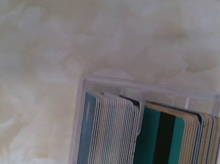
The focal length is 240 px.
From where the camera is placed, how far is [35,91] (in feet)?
0.610

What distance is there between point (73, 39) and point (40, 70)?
35 mm

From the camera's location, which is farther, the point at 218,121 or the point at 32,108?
the point at 32,108

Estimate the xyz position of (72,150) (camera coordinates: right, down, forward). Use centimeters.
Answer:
(-2.8, 5.2, 17.8)

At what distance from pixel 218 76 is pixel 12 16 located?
0.158 m

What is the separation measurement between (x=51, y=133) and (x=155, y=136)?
0.322 ft

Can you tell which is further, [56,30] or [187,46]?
[56,30]

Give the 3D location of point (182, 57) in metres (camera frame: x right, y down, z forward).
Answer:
(0.048, -0.016, 0.163)

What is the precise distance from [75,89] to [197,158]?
10.5 cm

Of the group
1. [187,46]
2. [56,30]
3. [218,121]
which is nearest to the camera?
[218,121]

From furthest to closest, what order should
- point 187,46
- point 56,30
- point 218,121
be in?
point 56,30
point 187,46
point 218,121

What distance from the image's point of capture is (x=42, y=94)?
18.4cm

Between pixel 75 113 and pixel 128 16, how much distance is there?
79mm

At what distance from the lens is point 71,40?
181 mm

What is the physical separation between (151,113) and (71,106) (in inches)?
3.17

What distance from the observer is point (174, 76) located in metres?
0.164

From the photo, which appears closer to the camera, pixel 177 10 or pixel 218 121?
pixel 218 121

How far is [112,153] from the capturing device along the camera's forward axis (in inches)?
4.45

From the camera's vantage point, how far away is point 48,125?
7.18 inches

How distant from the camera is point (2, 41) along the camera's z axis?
0.634 feet

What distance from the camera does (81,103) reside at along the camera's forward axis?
0.582 feet

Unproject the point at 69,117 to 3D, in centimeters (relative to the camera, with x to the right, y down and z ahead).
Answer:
(-3.0, 2.7, 17.9)

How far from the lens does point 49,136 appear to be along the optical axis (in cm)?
18.2
